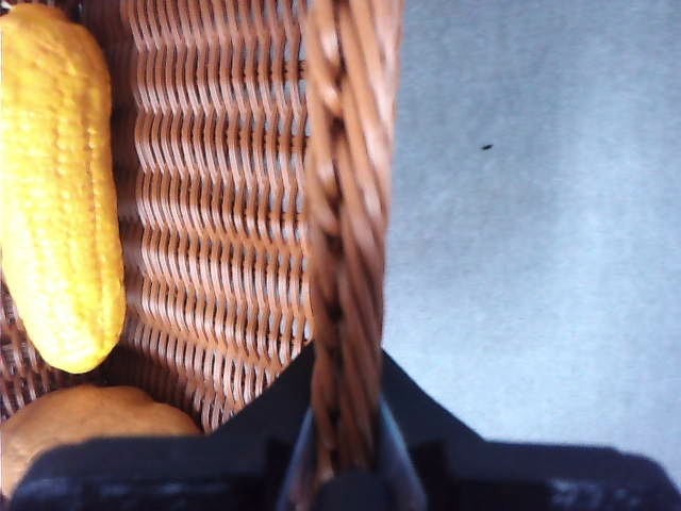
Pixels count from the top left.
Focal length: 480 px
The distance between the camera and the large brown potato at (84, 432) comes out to twenty centimetres.
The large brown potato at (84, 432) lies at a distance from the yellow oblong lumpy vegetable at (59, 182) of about ten centimetres.
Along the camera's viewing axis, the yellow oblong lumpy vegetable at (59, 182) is nineteen centimetres out.
